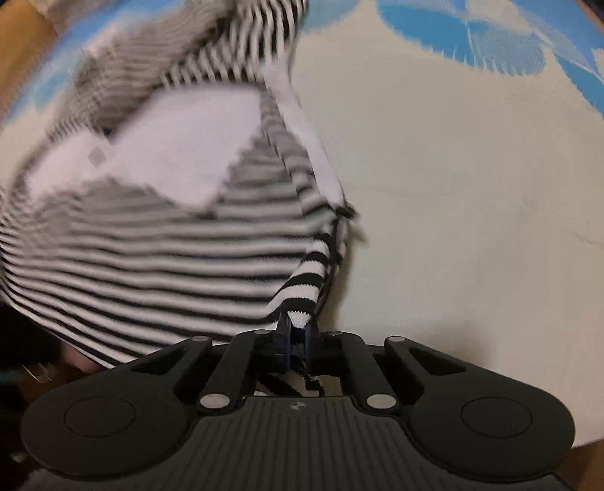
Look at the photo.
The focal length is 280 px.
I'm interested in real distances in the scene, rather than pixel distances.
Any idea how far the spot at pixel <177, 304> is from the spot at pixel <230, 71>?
approximately 241 millimeters
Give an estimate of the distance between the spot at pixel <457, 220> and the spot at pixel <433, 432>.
approximately 171 millimeters
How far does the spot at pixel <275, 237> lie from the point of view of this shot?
approximately 192 millimeters
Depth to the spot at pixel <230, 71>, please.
approximately 249 millimeters
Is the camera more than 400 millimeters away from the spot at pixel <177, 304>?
no
